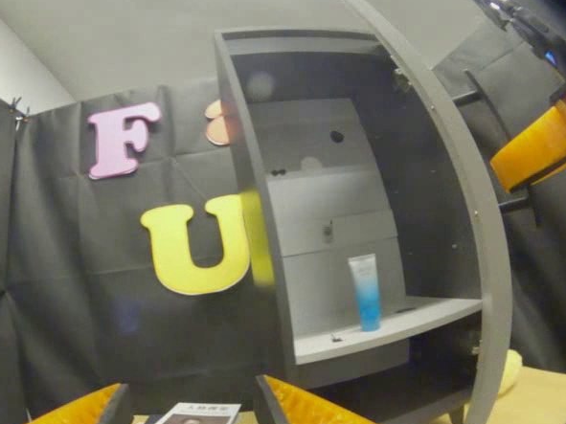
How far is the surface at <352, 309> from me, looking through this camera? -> That's 71.5 cm.
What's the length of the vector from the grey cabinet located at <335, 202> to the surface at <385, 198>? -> 14.9 cm
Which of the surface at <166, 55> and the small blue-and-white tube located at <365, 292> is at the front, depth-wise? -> the small blue-and-white tube located at <365, 292>
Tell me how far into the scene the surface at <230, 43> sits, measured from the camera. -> Depth: 50.6 cm.
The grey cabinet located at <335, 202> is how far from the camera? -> I'd say 78.0 cm.
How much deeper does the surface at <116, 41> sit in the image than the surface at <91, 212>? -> Something like 90.1 cm.
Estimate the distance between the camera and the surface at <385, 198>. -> It's roughly 80.6 cm from the lens.
